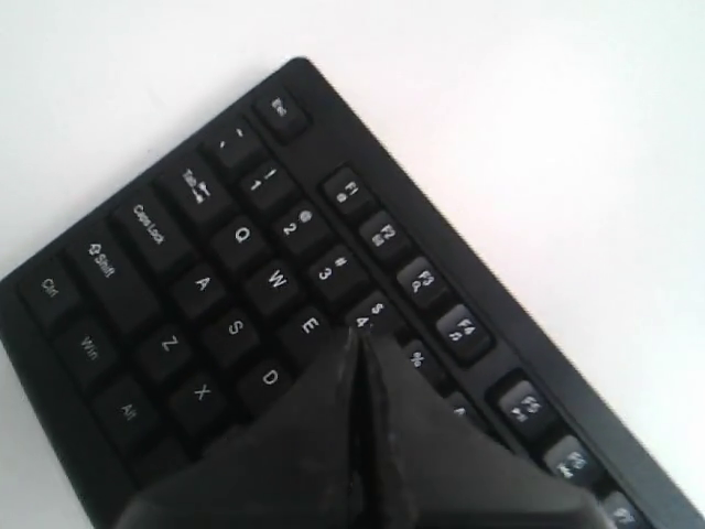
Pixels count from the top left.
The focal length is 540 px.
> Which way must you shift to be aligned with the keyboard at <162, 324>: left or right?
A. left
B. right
A
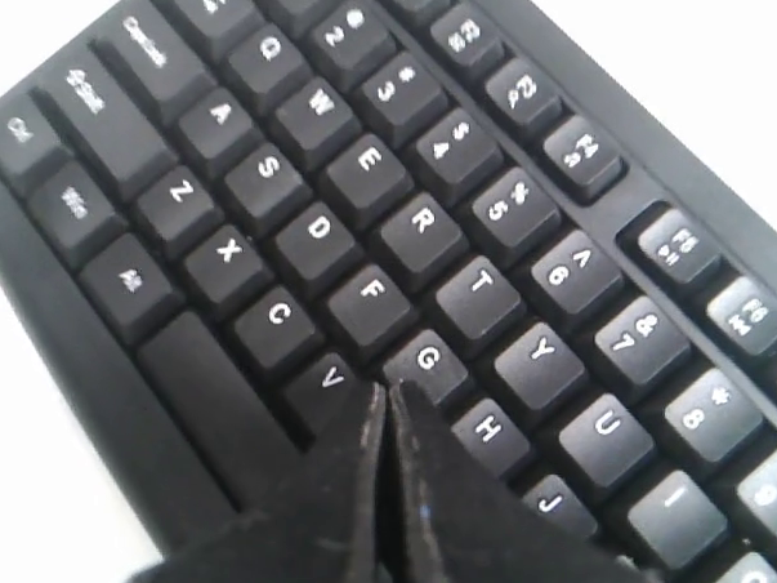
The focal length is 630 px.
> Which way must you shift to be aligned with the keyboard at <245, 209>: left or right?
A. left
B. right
A
